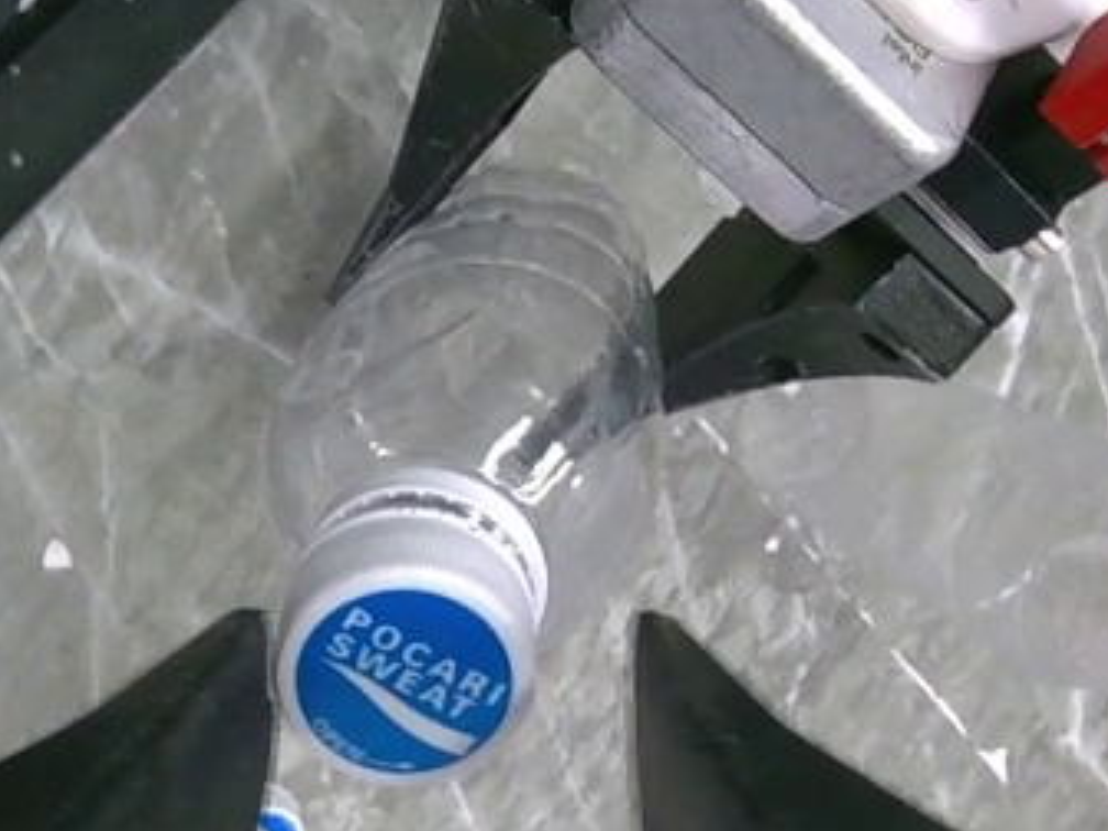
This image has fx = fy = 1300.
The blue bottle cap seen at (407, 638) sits 14.2 cm from the camera.
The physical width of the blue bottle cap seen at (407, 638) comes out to 2.8 cm.
